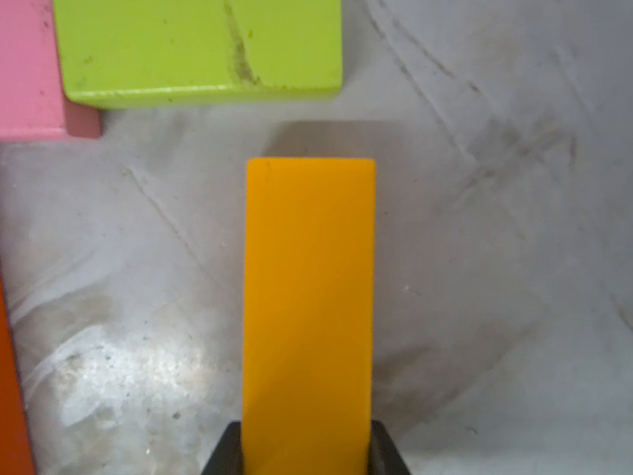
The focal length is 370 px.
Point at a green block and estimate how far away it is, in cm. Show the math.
Position in the image: (199, 17)
Edges: (56, 23), (340, 10)
Size in pixels = √((340 - 56)² + (23 - 10)²) = 284 px
Physical size ≈ 6.0 cm
Distance from the camera = focal length × physical size / size in pixels = 370 × 6.0 / 284 = 7.8 cm
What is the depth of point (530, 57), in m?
0.09
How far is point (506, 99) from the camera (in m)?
0.09
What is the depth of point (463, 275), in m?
0.10
